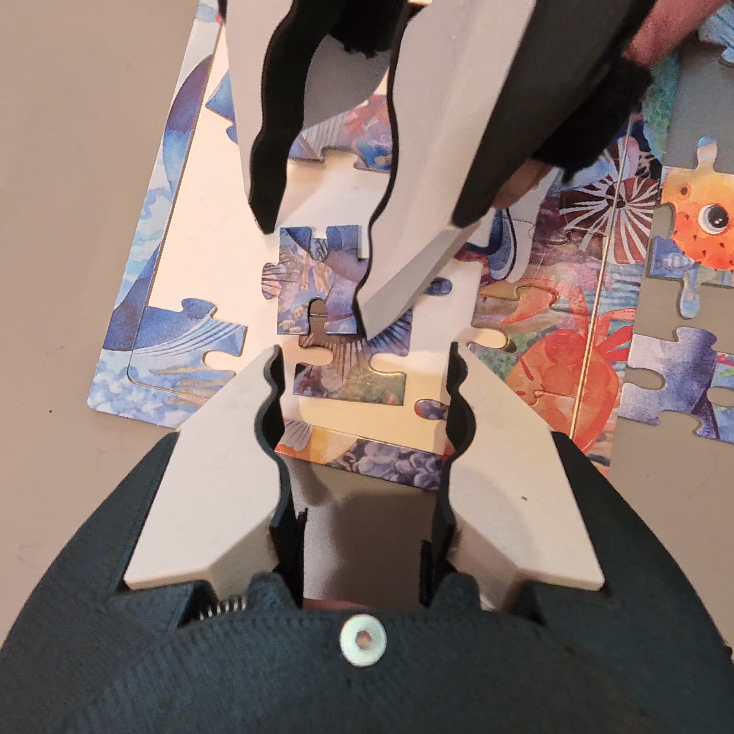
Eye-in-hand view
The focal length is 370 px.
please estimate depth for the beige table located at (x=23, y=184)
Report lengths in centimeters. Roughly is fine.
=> 18
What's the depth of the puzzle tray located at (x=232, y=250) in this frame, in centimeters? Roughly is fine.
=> 17
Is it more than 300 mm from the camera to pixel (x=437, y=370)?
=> no
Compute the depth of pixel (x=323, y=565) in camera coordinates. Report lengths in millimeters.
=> 145
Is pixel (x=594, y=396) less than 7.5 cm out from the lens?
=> no
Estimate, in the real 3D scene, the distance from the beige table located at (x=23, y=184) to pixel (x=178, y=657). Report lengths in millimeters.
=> 225
